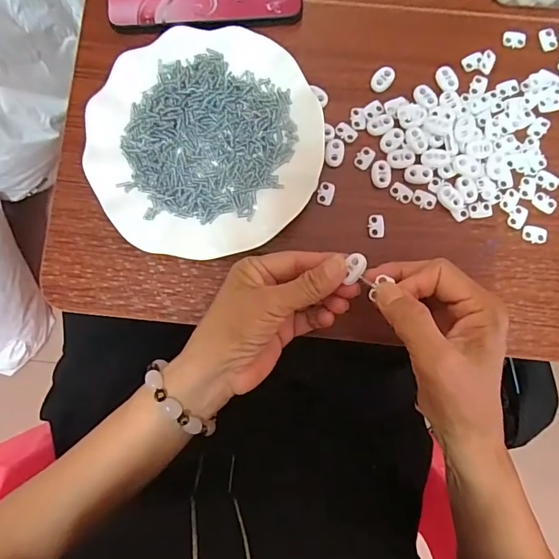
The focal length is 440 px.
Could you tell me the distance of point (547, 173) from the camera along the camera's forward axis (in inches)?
14.18

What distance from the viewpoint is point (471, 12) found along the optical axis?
1.244 feet

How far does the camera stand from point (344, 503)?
15.14 inches

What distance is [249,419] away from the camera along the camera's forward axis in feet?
1.290

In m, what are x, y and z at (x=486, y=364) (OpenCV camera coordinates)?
(0.122, 0.050, 0.258)

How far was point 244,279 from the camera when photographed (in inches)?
12.00

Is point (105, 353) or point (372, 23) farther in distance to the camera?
point (105, 353)

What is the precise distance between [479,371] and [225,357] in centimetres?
15.4

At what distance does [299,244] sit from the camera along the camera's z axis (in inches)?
14.17

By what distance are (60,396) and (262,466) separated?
0.790 ft

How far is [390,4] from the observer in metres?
0.385

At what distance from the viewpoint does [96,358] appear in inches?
19.54

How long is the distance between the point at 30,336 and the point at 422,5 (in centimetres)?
80.3

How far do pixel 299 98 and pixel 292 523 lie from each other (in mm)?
350

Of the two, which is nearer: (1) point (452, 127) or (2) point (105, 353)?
(1) point (452, 127)

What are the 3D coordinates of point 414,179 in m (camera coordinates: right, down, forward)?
(0.111, -0.082, 0.360)

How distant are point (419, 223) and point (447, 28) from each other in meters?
0.174

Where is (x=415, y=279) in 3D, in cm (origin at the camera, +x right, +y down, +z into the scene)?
(8.7, 0.0, 28.1)

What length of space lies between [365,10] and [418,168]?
0.503 feet

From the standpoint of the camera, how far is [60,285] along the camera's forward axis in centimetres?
36.2
